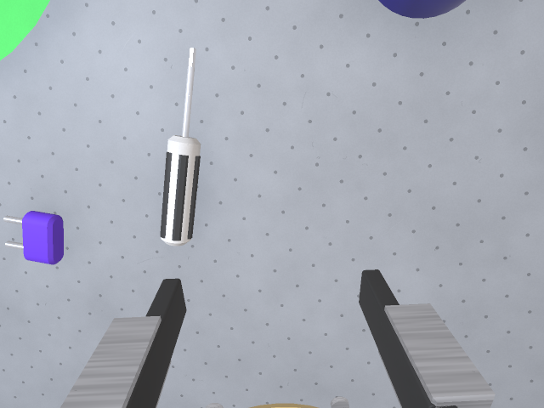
Is the plug at (40, 236) on the left or right of the gripper as seen in the photo?
Answer:
left
Along the gripper's forward direction, how far do the fingertips have left to the plug at (40, 236) in centimeters? Leave out the unit.
Answer:
5.5
Tell me the sideways distance I'd have to cover to line up with the screwdriver at (181, 175). [centimeters] Leave out the unit. Use signs: + is left.
Answer:
+5.3
Compute the distance from the fingertips to the spot at (339, 200). [centimeters] Leave out the unit.
Answer:
7.4
How far is the spot at (518, 228) laterally from where the fingertips are in centimeters? Leave out the unit. Use signs: + is left.
Answer:
-15.4
I need to line up with the spot at (292, 120). How far sideways in centimeters? Leave out the unit. Use signs: + is left.
Answer:
-1.4
Quick check: fingertips to the screwdriver at (181, 175), along the approach axis, how far in centimeters? Leave out the unit.
Answer:
4.5
